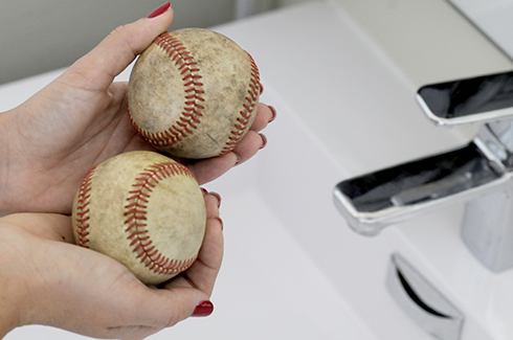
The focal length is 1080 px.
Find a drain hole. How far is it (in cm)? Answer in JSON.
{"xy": [418, 298], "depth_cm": 72.0}
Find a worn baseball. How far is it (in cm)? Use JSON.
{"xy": [194, 93], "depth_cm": 59.0}
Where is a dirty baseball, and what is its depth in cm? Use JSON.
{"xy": [141, 214], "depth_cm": 56.8}
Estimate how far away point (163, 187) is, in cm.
57.9
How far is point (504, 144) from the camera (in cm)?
66.7
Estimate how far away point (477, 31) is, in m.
0.76
